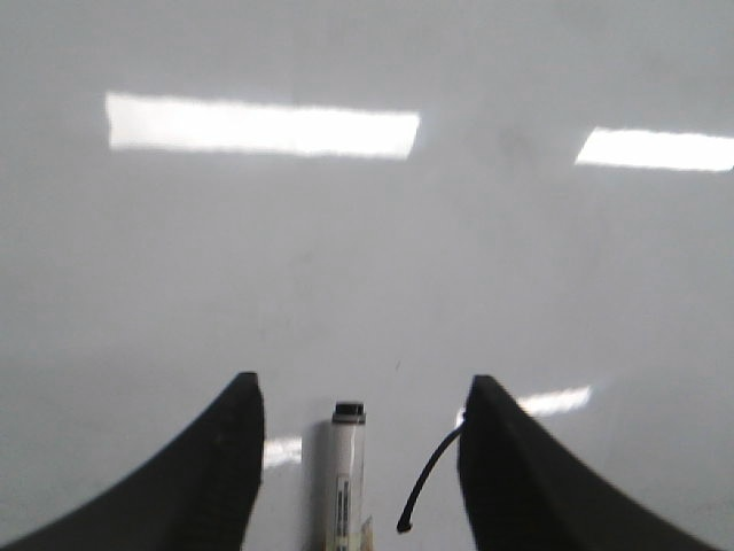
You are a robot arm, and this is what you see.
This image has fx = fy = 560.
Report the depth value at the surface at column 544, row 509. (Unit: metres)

about 0.072 m

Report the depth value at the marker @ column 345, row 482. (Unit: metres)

about 0.247 m

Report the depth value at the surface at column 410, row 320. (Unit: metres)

about 0.294 m

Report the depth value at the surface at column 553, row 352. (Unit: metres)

about 0.332 m

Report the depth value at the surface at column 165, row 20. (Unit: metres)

about 0.263 m

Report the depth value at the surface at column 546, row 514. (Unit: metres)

about 0.071 m

